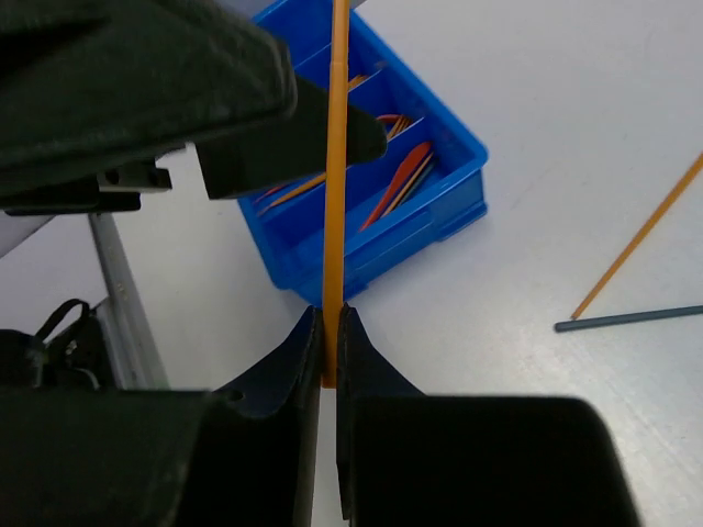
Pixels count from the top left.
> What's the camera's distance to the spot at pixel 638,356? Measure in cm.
31.8
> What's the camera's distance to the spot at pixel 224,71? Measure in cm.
7.3
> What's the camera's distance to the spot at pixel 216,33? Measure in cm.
7.2
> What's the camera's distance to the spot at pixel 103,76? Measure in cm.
7.7
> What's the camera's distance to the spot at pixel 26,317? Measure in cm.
55.0
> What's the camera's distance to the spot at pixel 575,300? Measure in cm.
34.8
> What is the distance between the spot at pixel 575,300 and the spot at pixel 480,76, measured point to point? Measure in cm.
26.8
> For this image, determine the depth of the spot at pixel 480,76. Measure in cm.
46.7
